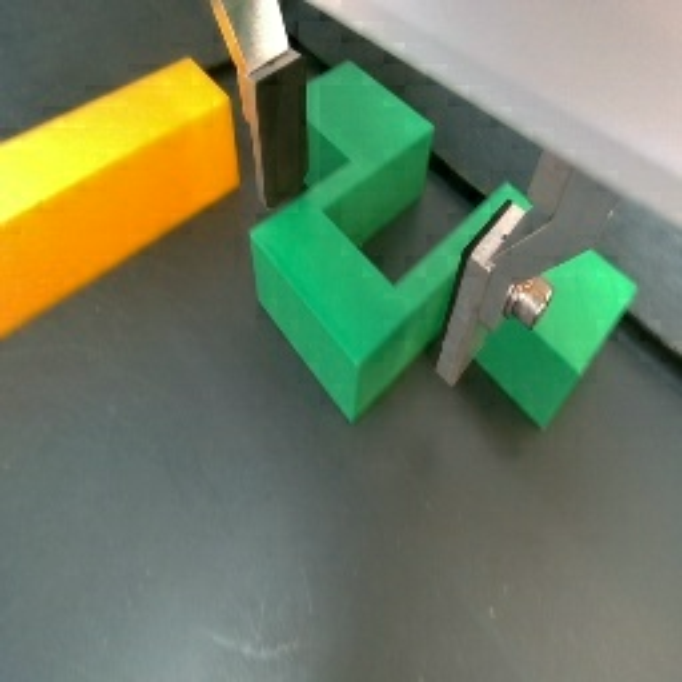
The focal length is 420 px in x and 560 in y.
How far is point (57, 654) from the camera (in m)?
0.121
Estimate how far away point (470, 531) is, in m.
0.142
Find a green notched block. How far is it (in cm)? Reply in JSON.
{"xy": [355, 331], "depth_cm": 14.0}
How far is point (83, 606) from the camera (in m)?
0.127
